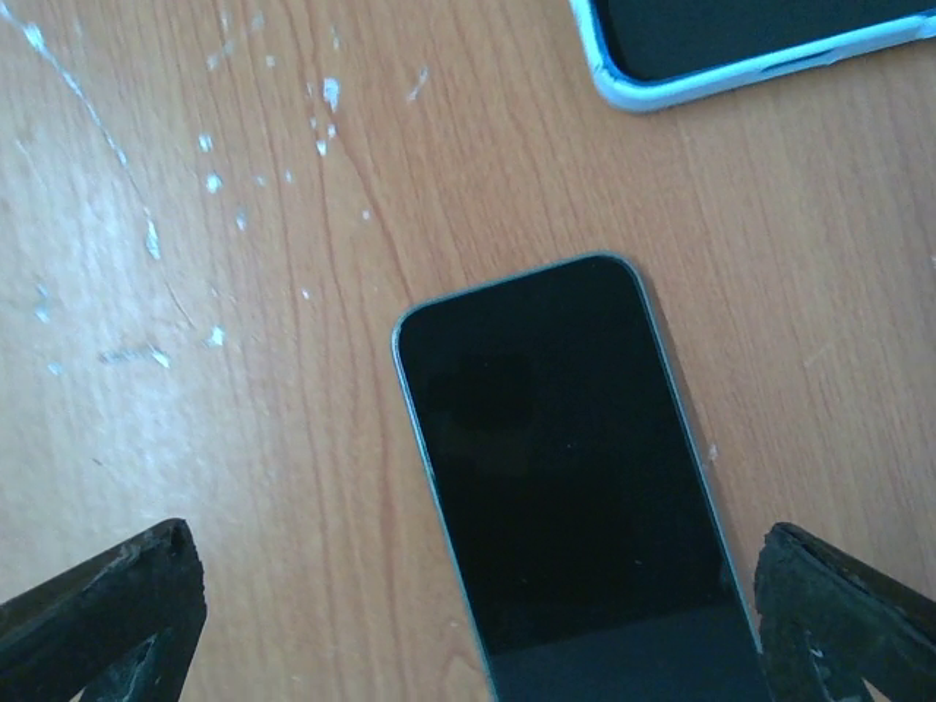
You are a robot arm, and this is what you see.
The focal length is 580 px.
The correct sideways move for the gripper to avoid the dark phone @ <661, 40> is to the left.
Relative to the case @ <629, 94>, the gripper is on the left.
